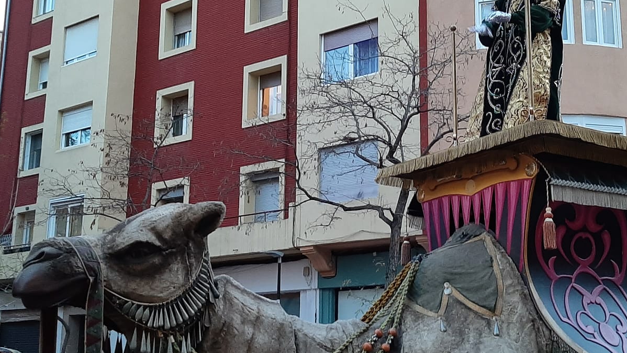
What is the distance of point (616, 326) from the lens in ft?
16.4

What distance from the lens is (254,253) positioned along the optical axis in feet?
70.7

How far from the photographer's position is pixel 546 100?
5.52 m

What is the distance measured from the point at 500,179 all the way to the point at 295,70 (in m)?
17.1

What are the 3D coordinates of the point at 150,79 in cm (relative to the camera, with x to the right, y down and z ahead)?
(-499, -298, 2623)

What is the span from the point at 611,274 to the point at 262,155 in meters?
17.2

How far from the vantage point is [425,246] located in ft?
59.2

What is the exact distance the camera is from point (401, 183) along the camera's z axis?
605cm

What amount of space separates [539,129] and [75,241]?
8.58 ft

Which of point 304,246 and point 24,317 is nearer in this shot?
point 304,246

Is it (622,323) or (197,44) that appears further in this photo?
(197,44)

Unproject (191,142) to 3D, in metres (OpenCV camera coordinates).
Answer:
(-3.47, -0.98, 24.29)

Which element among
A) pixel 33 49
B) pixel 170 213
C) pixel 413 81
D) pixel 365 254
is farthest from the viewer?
pixel 33 49

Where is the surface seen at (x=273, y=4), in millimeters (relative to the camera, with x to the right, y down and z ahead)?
(-1105, -4840, 23776)

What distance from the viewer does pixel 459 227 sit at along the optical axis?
17.8ft

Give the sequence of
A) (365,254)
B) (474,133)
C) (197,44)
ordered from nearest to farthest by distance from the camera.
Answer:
(474,133), (365,254), (197,44)

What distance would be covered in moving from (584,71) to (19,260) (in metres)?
18.2

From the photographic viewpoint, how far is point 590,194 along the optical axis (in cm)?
510

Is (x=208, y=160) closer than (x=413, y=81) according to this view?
No

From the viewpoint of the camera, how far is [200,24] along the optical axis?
25.1m

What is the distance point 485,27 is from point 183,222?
3.08 metres

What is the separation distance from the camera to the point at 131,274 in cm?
391

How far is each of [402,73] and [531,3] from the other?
42.4 feet
